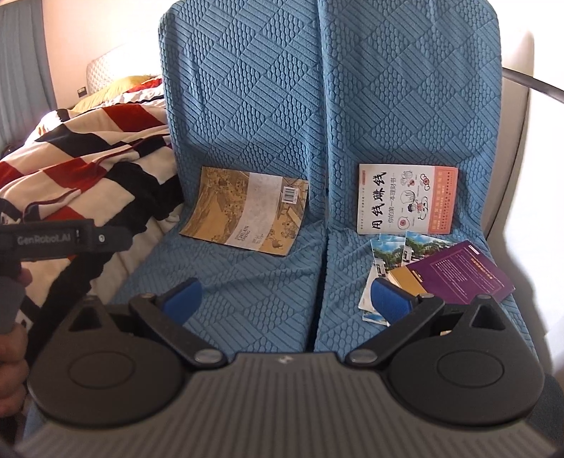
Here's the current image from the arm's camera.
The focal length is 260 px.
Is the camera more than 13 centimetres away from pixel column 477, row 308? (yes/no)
no

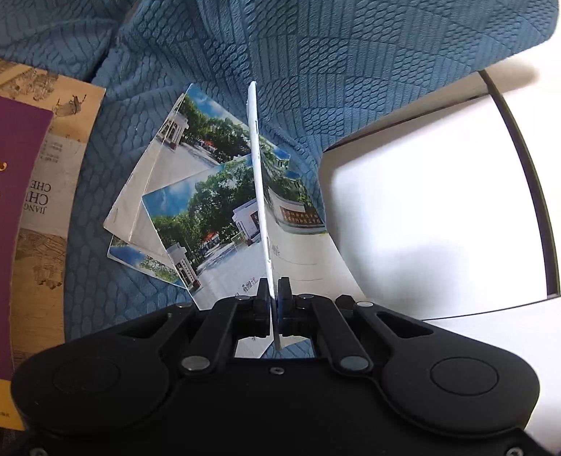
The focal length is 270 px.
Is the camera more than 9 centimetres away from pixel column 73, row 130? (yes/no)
yes

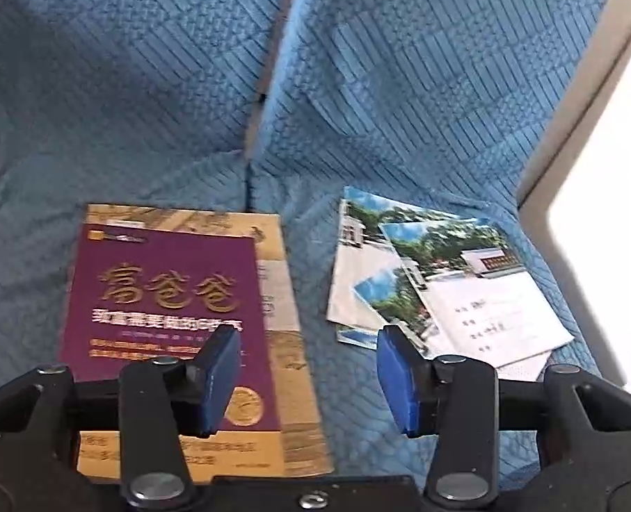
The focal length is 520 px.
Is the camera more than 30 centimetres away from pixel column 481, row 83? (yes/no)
yes

